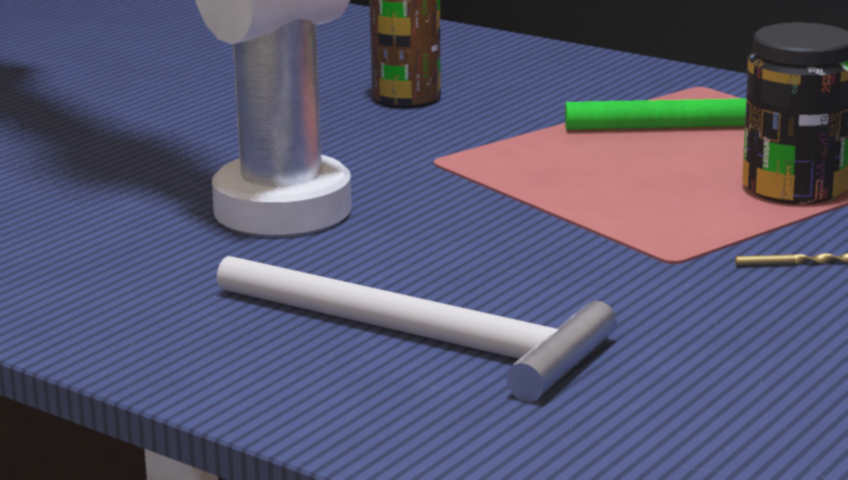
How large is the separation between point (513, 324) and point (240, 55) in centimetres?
34.3

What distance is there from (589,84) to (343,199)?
42.2 centimetres

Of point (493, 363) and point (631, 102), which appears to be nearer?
point (493, 363)

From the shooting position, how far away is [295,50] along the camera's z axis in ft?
4.664

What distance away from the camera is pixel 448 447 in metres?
1.131

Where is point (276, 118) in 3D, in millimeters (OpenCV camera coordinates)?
(-114, -94, 1437)

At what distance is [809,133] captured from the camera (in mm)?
1463

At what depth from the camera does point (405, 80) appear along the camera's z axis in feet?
5.687

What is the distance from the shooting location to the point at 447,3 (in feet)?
7.368

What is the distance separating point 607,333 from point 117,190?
498 millimetres

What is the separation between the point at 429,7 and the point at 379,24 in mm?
49

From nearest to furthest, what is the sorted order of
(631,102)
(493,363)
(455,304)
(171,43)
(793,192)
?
(493,363) < (455,304) < (793,192) < (631,102) < (171,43)

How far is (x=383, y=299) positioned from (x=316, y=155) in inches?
8.81

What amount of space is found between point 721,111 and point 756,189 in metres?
0.173

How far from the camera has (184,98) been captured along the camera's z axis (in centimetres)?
178.9

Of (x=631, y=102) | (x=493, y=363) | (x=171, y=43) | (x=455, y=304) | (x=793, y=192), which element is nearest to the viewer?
(x=493, y=363)

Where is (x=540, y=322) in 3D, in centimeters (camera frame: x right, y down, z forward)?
(8.1, 5.8, 129.7)

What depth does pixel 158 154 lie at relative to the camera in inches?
64.53

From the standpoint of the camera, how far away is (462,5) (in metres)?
2.233

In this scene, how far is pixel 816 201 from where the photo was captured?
1.489 metres

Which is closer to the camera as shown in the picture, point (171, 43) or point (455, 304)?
point (455, 304)

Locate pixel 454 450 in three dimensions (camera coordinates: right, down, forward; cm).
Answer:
(1.9, 12.8, 112.7)

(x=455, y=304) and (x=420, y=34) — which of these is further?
(x=420, y=34)
